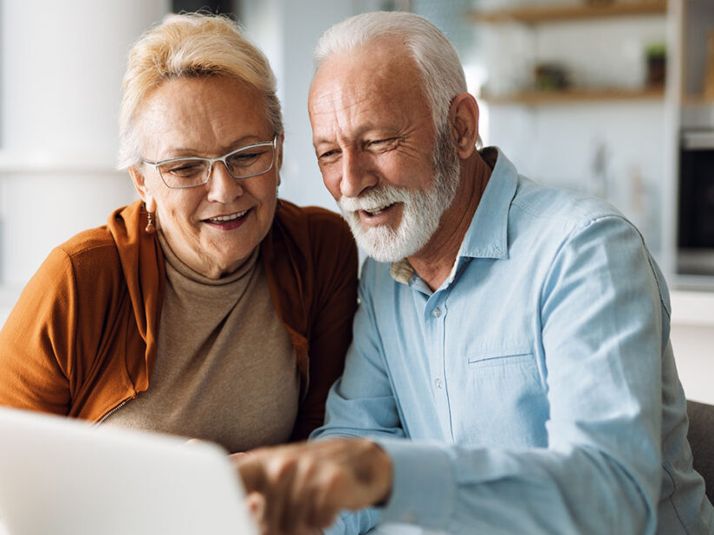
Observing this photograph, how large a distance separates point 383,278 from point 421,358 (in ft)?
0.57

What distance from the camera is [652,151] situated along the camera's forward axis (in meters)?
4.93

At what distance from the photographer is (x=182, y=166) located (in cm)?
144

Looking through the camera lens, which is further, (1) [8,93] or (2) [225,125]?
(1) [8,93]

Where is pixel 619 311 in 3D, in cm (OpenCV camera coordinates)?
(33, 6, 110)

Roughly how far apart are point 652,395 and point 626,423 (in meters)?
0.07

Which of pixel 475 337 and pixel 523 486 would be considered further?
pixel 475 337

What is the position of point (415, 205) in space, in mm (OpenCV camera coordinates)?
(93, -98, 1396)

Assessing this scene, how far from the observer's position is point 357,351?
1.57m

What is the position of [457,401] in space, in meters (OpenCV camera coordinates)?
(0.15, 0.21, 1.36)

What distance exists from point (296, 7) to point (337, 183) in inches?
178

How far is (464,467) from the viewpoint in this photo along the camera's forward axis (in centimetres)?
92

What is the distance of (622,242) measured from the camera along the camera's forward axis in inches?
46.8

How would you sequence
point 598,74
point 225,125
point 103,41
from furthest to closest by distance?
1. point 598,74
2. point 103,41
3. point 225,125

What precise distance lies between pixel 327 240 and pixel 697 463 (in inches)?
30.5

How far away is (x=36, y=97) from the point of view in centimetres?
237

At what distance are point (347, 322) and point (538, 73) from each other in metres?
3.75

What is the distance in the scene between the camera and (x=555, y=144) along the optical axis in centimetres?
522

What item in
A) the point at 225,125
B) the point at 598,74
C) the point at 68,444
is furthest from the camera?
the point at 598,74

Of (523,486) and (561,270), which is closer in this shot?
(523,486)

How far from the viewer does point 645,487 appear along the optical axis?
39.3 inches

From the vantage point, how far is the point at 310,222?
1730mm

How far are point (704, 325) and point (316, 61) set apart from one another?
1279 mm
